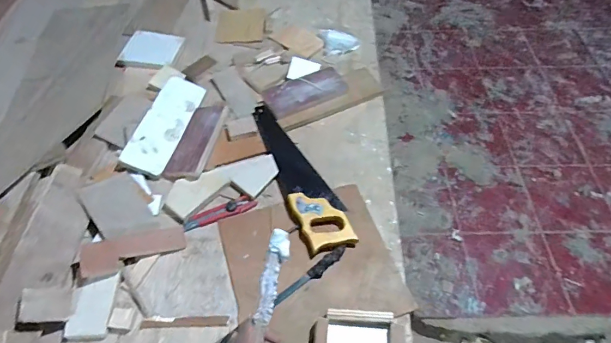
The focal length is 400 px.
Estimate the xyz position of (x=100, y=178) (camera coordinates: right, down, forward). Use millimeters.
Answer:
(-440, 15, 859)

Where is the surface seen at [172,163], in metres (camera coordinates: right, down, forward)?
(-0.294, -0.018, 0.885)

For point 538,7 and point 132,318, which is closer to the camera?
point 132,318

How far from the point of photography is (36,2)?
123.8 cm

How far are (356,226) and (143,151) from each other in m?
0.50

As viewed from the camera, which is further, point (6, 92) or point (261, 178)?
point (6, 92)

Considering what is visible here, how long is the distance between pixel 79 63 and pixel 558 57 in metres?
2.04

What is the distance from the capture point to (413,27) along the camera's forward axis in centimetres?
210.3

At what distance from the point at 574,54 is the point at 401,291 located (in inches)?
71.72

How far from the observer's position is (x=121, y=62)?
105.4cm

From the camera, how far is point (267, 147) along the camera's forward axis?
3.039ft

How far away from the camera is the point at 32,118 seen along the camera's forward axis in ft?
2.97

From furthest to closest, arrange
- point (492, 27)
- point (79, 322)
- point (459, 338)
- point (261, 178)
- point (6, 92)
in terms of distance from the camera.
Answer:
point (492, 27) > point (459, 338) > point (6, 92) > point (261, 178) > point (79, 322)

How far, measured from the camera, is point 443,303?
1.31m

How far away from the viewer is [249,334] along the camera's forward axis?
1.747 ft

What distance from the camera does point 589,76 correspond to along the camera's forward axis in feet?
6.12

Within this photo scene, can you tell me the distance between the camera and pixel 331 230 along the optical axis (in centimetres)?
79.9

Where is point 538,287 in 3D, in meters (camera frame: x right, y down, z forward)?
(0.775, 0.385, 1.318)

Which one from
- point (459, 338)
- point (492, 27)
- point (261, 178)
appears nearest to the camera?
point (261, 178)

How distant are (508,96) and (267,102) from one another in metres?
1.29

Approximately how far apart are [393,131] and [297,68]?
0.77m

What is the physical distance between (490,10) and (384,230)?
1859 millimetres
